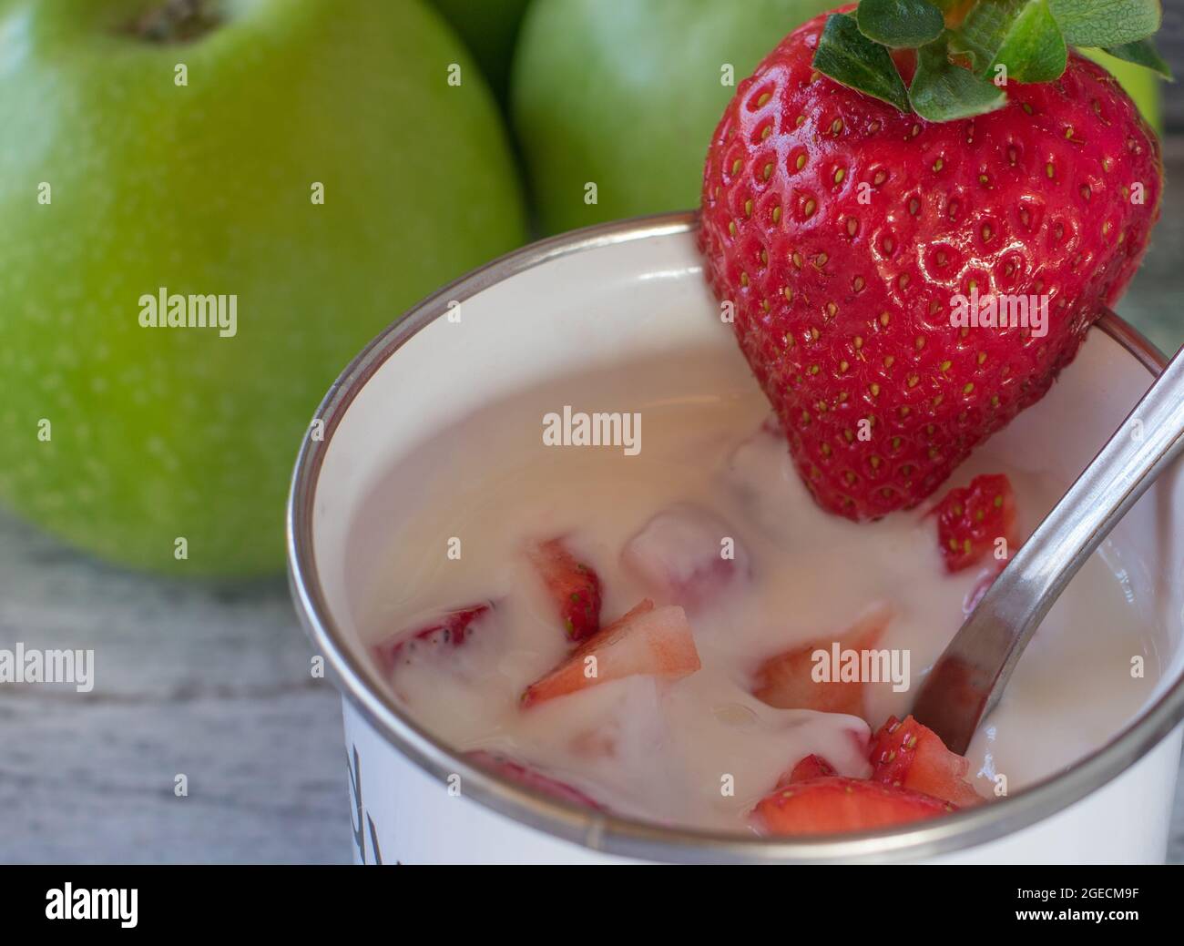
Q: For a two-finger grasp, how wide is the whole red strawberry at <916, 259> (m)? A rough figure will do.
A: 0.04 m
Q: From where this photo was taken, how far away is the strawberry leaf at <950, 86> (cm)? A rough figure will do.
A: 18 cm
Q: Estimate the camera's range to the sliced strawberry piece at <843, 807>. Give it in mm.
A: 167 mm
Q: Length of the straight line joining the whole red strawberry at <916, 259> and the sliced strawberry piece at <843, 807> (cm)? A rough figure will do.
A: 5 cm
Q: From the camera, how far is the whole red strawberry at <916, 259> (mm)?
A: 184 mm
